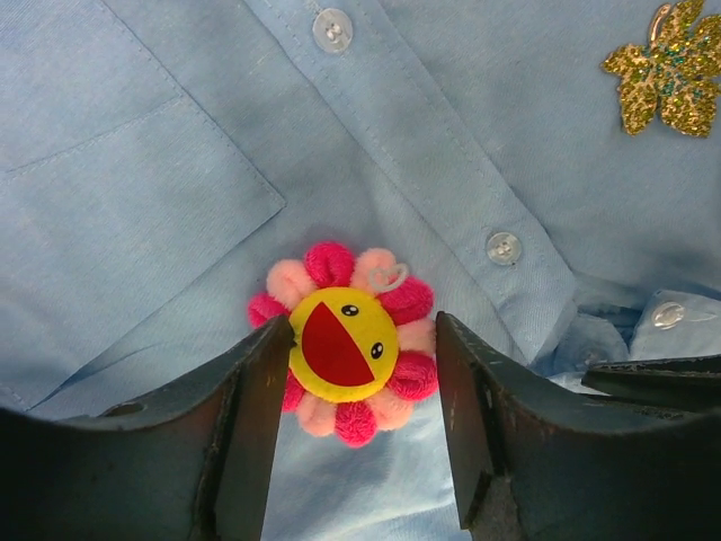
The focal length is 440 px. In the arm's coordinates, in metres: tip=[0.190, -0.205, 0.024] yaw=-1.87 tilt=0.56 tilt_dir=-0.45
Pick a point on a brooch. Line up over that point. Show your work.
Brooch: pixel (344, 344)
Spot straight below the gripper: (361, 327)
Offset right in the image ~ -0.006 m
Offset up in the image ~ -0.005 m
Image right, in the arm's axes = (cos(yaw), sin(yaw)) = (cos(-1.87), sin(-1.87)) = (-0.295, -0.956)
Image up, in the arm's axes = (-sin(yaw), cos(yaw)) = (0.956, -0.295)
Move = offset right * image right + offset up * image up = -0.006 * (-0.295, -0.956) + (-0.005) * (0.956, -0.295) = (-0.003, 0.007) m
Goal = tip + move = (0.190, -0.205) + (-0.003, 0.007) = (0.187, -0.198) m
Distance to move = sqrt((-0.003)**2 + 0.007**2) = 0.008 m
Lined up before moving (within 0.02 m)? 0.008 < 0.02, so yes
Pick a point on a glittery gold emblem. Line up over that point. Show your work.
Glittery gold emblem: pixel (667, 73)
Spot straight below the gripper: (361, 327)
Offset right in the image ~ 0.101 m
Offset up in the image ~ 0.082 m
Image right, in the arm's axes = (cos(yaw), sin(yaw)) = (cos(-1.87), sin(-1.87)) = (-0.295, -0.956)
Image up, in the arm's axes = (-sin(yaw), cos(yaw)) = (0.956, -0.295)
Move = offset right * image right + offset up * image up = 0.101 * (-0.295, -0.956) + 0.082 * (0.956, -0.295) = (0.049, -0.121) m
Goal = tip + move = (0.190, -0.205) + (0.049, -0.121) = (0.239, -0.326) m
Distance to move = sqrt(0.049**2 + (-0.121)**2) = 0.131 m
Lined up before moving (within 0.02 m)? 0.131 >= 0.02, so no
